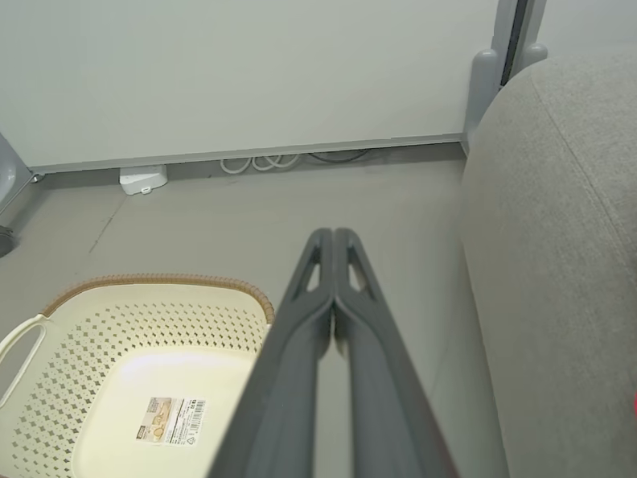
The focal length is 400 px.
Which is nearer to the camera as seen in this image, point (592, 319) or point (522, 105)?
point (592, 319)

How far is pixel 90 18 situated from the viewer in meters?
0.606

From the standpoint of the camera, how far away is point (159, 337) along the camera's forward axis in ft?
1.841

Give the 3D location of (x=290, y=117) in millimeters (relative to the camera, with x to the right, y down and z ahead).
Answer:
(-53, -227, 728)

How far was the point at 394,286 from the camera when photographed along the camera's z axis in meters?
0.621

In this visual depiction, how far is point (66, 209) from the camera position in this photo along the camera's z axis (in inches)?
33.47

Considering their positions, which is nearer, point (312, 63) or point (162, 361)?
point (162, 361)

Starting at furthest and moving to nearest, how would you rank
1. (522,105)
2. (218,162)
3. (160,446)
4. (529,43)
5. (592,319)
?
(218,162) → (529,43) → (160,446) → (522,105) → (592,319)

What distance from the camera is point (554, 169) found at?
29.0cm

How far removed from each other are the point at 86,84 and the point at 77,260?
0.320 meters

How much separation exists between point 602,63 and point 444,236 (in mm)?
378

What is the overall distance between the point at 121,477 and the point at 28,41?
2.215ft

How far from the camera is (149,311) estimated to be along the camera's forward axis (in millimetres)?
526

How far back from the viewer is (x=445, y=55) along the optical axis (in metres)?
0.625

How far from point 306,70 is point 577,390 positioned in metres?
0.598

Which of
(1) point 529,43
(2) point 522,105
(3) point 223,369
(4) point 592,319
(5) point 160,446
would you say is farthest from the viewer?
(1) point 529,43

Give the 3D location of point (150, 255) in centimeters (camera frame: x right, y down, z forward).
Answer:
(-30.8, 3.0, 73.0)

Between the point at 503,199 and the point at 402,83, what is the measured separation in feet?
1.302

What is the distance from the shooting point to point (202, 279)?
1.545ft

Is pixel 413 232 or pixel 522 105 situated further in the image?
pixel 413 232

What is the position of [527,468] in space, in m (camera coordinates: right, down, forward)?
(0.151, 0.167, 0.281)

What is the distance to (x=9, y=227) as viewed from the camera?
0.832 metres

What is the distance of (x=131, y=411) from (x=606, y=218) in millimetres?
568
